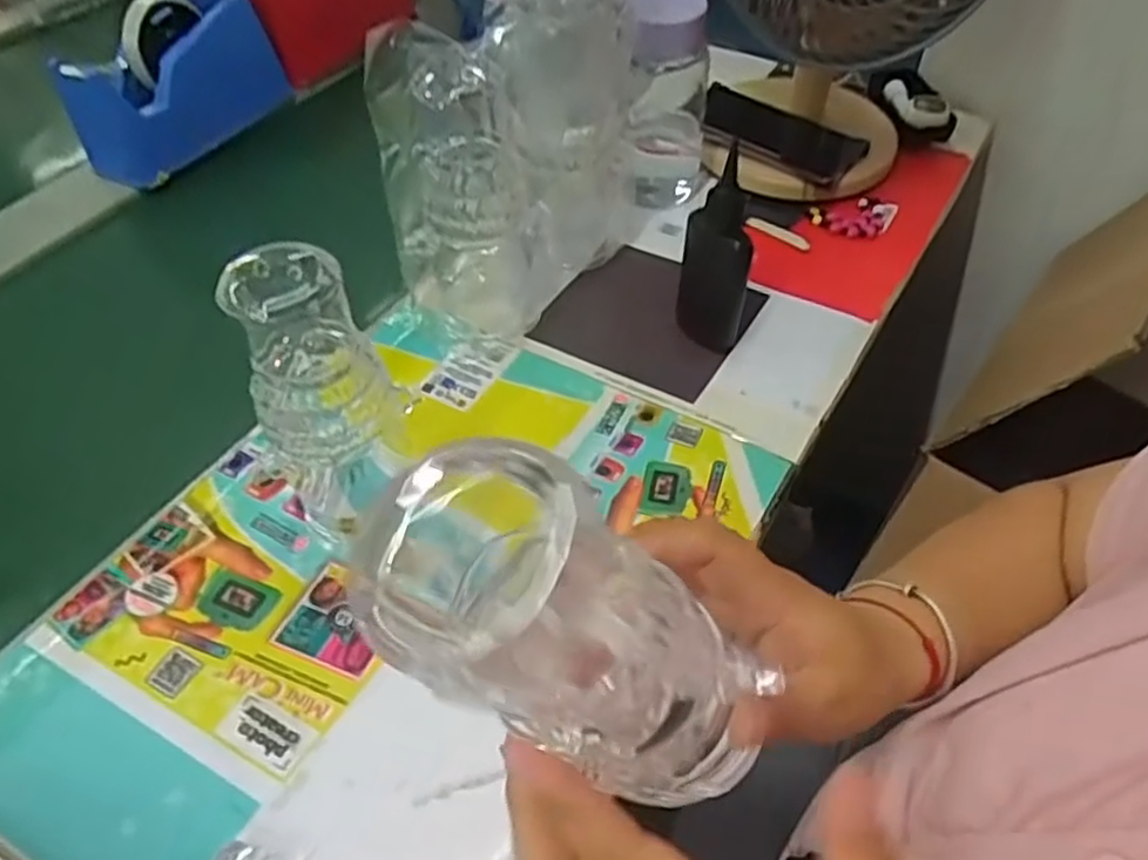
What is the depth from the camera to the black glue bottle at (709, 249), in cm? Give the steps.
Edges: (735, 141), (705, 349)
Real size across the view: about 14.7 cm
Size in the image = sqrt((735 - 705)^2 + (349 - 141)^2) = 210 px
Focal length: about 770 px
Distance = focal length * real size / size in the image = 770 * 14.7 / 210 = 53.9 cm
